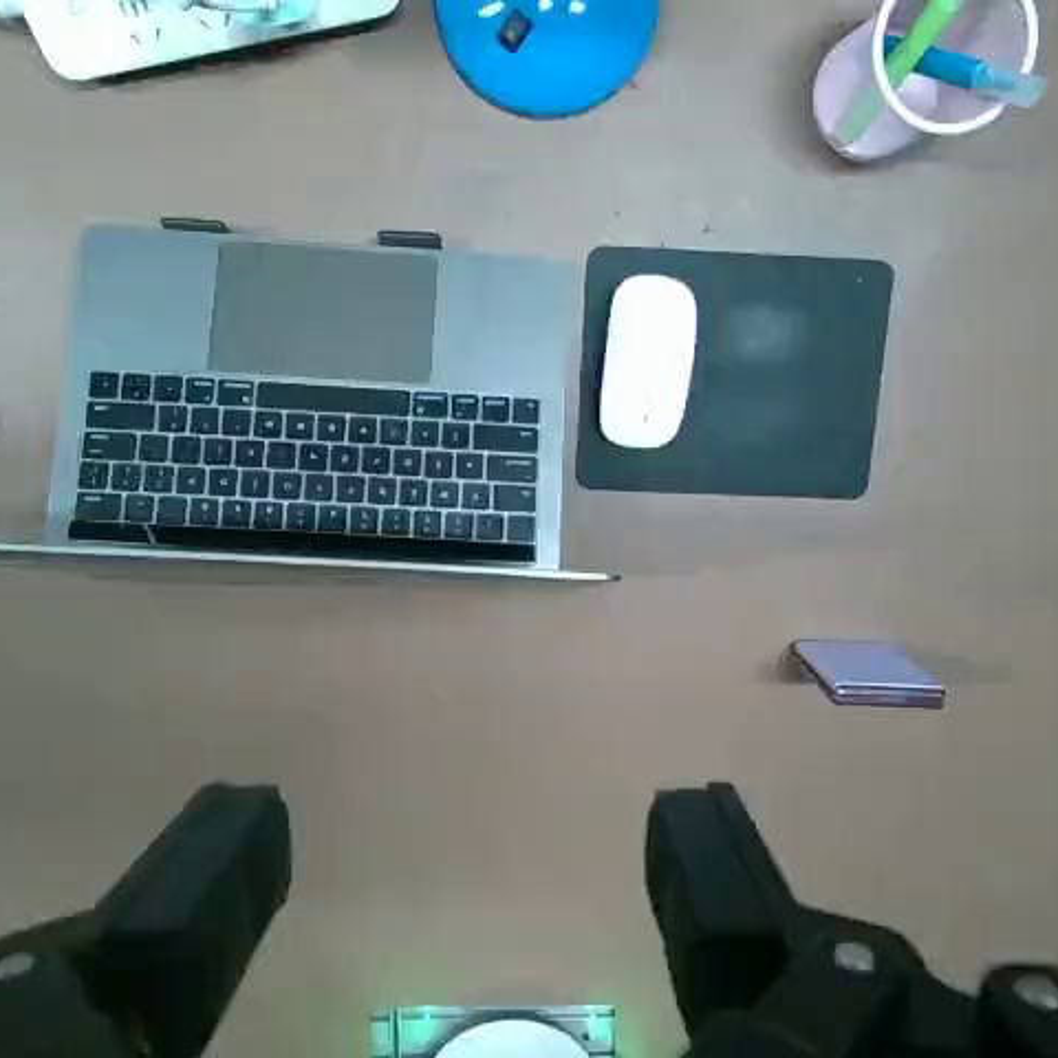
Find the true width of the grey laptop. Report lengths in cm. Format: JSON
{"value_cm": 19.5}
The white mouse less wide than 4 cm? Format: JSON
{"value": false}
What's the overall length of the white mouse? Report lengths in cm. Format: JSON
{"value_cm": 11.2}
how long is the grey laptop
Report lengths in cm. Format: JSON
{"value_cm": 30.1}
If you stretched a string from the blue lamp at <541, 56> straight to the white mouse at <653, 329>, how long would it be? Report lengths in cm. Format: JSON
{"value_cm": 18.0}
